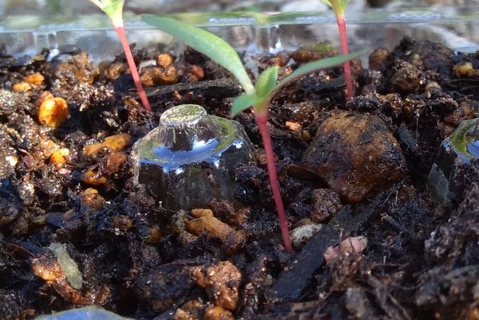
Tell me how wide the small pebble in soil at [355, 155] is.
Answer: about 1.5 cm
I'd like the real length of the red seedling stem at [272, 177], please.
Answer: about 2.0 cm
